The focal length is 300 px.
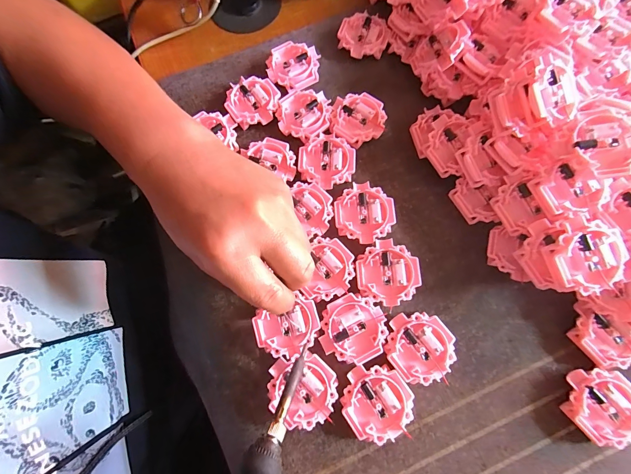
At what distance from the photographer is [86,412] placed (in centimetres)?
23.6

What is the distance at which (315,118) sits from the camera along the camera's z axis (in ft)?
0.947

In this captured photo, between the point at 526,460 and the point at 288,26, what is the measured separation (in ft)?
1.535

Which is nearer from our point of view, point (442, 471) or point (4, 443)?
point (4, 443)

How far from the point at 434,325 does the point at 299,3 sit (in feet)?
1.248

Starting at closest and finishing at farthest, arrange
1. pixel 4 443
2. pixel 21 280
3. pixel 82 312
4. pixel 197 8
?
1. pixel 4 443
2. pixel 21 280
3. pixel 82 312
4. pixel 197 8

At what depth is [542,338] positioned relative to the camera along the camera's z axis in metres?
0.251

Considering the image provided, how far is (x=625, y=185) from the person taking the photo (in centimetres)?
23.1

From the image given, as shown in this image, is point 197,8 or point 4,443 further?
point 197,8

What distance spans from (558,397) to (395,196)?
0.686 feet

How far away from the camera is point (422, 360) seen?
24.0 cm

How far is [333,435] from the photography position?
0.236 meters

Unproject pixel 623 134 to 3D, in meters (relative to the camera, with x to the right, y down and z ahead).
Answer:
(0.222, -0.074, 0.215)

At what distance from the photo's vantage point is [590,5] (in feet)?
0.824

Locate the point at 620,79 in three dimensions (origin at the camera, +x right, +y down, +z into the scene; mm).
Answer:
(276, -142, 270)

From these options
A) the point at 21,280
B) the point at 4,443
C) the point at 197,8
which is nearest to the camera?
the point at 4,443

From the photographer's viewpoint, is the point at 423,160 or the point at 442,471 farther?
the point at 423,160

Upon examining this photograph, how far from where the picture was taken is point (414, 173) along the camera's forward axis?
0.289m

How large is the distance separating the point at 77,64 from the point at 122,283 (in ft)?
0.669

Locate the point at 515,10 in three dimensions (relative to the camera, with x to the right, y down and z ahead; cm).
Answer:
(18.3, -20.7, 27.3)

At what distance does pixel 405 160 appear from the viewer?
29.2cm

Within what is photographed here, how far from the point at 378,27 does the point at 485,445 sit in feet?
1.303

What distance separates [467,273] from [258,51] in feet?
1.034
